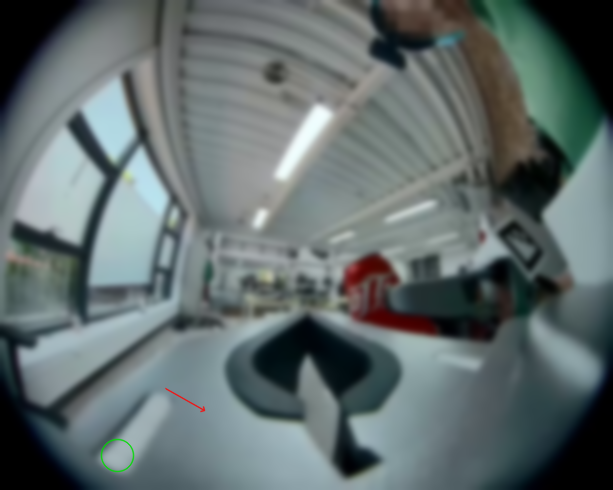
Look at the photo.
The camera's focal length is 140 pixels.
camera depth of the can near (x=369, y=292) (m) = 0.14
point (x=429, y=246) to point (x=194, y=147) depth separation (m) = 3.22
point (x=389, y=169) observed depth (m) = 2.05
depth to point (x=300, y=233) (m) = 5.31
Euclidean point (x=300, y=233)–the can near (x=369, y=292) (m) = 5.18
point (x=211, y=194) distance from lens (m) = 2.92
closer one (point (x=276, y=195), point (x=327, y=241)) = point (x=276, y=195)
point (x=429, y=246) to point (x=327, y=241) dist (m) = 4.31
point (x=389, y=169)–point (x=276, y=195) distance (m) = 2.23
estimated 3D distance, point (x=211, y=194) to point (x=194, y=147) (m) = 1.40
